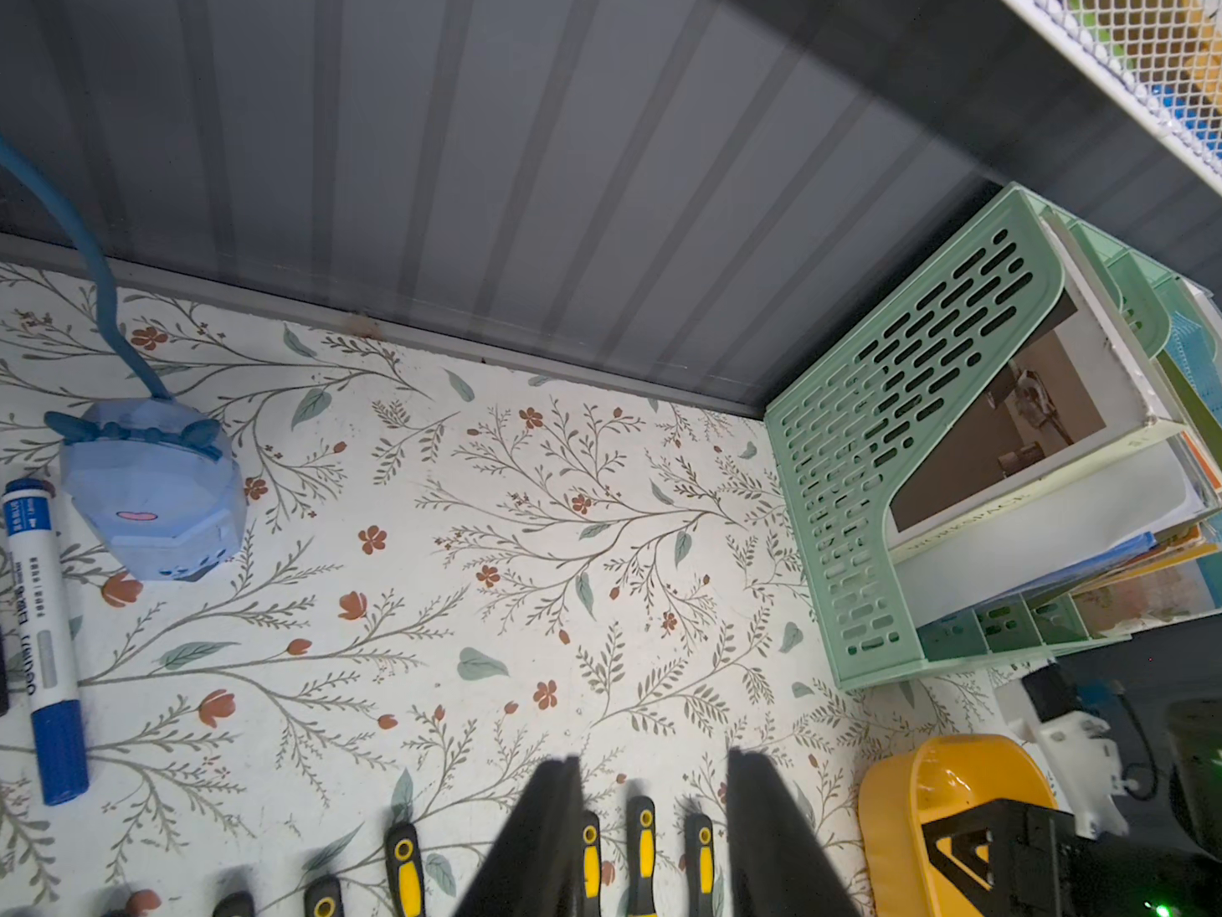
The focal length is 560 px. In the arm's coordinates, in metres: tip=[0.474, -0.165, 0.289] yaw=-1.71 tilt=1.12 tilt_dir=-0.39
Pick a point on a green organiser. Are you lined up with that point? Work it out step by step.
Green organiser: pixel (861, 417)
Going straight down, the gripper lands at: (414, 841)
Error right in the image: about 0.277 m
Error up in the image: about 0.276 m
Image right, in the arm's axes = (cos(yaw), sin(yaw)) = (cos(-1.71), sin(-1.71)) = (-0.139, -0.990)
Image up, in the arm's axes = (-sin(yaw), cos(yaw)) = (0.990, -0.139)
Move = error right * image right + error up * image up = 0.277 * (-0.139, -0.990) + 0.276 * (0.990, -0.139) = (0.235, -0.313) m
New position = tip + move = (0.474, -0.165) + (0.235, -0.313) = (0.709, -0.478) m
Length of the move = sqrt(0.235^2 + (-0.313)^2) = 0.391 m
Lined up (within 0.02 m)? 0.391 >= 0.02, so no
